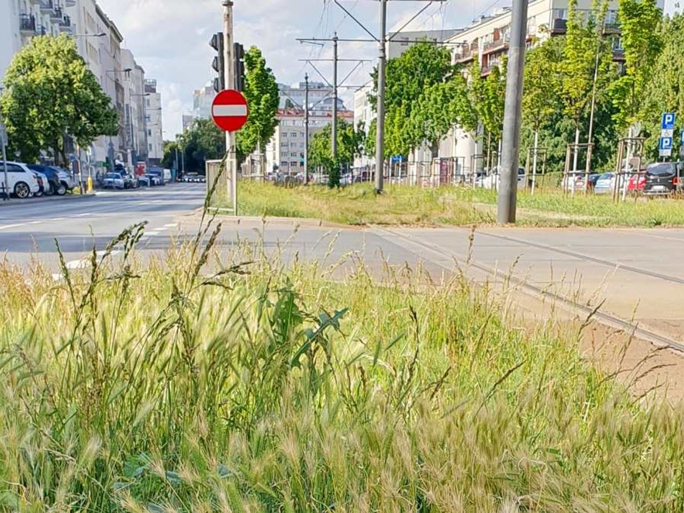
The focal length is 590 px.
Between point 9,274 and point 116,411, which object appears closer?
point 116,411

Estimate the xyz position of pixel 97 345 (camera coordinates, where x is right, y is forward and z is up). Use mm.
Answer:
(-851, 2062, -311)

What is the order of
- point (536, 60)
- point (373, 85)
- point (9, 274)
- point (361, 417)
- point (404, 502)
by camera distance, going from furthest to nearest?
1. point (373, 85)
2. point (536, 60)
3. point (9, 274)
4. point (361, 417)
5. point (404, 502)

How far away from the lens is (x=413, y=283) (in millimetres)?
4129

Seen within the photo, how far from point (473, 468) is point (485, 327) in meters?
1.28

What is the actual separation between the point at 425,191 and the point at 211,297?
78.0 feet

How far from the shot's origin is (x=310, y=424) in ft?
5.41

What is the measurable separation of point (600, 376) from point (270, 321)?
156 centimetres

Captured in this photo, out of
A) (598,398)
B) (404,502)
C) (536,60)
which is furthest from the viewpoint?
(536,60)

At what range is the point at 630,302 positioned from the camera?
5.67 m

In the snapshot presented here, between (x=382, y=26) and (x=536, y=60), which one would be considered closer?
(x=382, y=26)

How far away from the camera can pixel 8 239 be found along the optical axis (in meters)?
10.5

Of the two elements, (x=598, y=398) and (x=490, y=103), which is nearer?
(x=598, y=398)

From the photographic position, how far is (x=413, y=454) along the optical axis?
1.54m

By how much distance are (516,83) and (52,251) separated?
9.39 m

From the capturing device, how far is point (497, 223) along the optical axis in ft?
43.6

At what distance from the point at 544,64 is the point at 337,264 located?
2668 centimetres

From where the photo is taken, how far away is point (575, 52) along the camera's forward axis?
912 inches

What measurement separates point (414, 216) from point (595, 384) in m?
12.6

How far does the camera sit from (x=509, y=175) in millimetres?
12799

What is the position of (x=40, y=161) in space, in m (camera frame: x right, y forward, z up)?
(-22.63, 44.39, 7.11)

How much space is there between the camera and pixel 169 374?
2.04 meters

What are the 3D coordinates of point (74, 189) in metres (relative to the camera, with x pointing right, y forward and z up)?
(-19.00, 42.02, 4.74)
